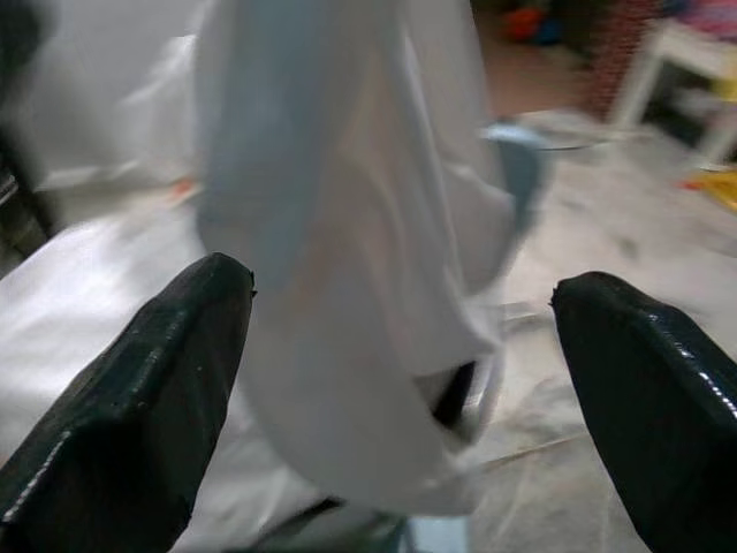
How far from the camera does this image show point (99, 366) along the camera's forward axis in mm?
62

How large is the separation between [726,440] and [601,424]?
0.024 meters

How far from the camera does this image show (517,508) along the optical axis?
0.801 m

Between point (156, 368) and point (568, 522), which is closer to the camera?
point (156, 368)

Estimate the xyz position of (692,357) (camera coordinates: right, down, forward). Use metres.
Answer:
(0.045, 0.012, 0.065)

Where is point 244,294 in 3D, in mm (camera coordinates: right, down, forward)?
(-25, 5, 95)

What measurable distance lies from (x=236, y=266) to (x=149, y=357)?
0.111ft

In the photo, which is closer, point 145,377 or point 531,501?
point 145,377

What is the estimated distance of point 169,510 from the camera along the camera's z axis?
0.066 metres

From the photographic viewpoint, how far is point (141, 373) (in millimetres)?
59

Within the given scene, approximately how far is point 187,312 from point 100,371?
0.047 ft

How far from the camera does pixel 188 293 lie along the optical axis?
0.076 meters

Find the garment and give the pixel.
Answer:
(347, 300)

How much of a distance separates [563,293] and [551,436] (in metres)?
0.882

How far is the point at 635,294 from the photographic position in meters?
0.083

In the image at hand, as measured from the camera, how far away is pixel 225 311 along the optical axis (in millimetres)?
82

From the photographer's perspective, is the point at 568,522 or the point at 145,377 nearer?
the point at 145,377

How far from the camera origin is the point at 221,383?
8.1 cm
